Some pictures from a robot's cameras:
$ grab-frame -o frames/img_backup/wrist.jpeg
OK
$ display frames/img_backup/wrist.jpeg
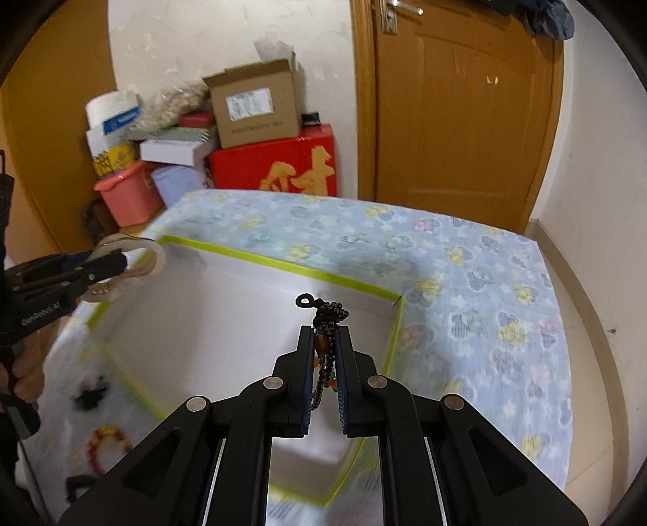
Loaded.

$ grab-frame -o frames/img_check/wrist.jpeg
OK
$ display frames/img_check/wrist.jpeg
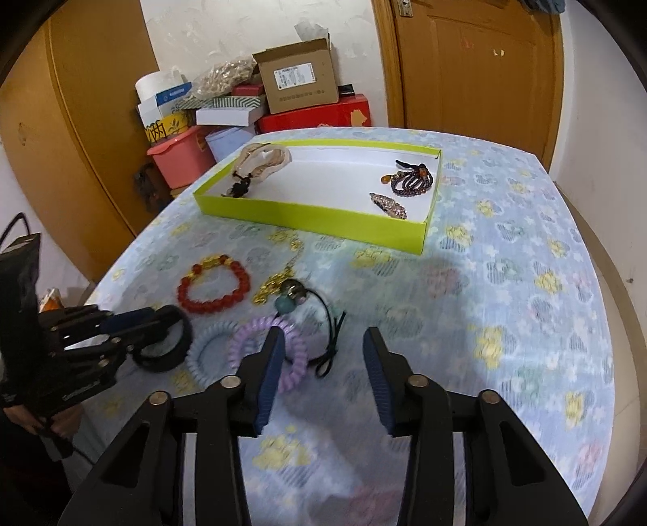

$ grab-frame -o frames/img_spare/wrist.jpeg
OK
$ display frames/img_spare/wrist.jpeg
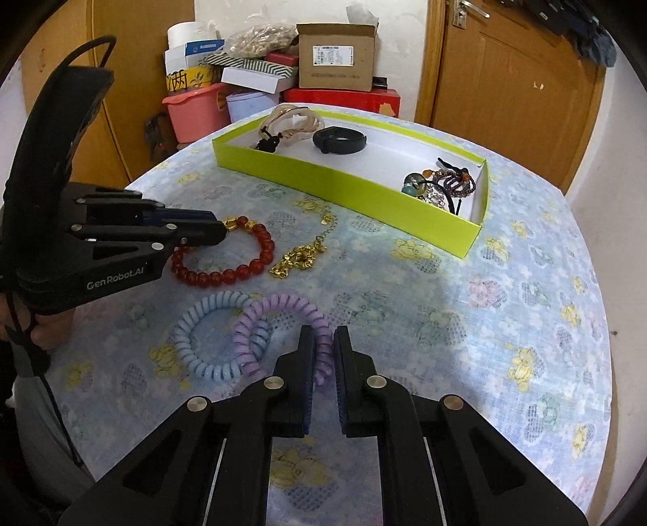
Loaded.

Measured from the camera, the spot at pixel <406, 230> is 17.9 centimeters away.
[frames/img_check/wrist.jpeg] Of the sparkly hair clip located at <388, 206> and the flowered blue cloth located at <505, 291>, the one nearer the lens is the flowered blue cloth.
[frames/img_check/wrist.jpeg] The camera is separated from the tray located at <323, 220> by 20.9 centimeters.
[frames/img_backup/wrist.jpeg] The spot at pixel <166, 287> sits 24.0 centimeters from the camera.
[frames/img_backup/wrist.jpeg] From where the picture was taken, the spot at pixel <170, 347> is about 18.9 centimeters away.
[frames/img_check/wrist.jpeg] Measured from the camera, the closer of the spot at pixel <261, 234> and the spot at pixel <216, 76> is the spot at pixel <261, 234>.
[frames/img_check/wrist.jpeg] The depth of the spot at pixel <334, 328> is 16.2 centimeters.
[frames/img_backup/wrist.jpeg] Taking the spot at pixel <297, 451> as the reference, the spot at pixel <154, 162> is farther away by 51.1 centimeters.
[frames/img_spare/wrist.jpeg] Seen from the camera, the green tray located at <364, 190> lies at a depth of 17.5 centimeters.
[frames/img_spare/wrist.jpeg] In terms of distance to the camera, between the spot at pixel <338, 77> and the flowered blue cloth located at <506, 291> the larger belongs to the spot at pixel <338, 77>.
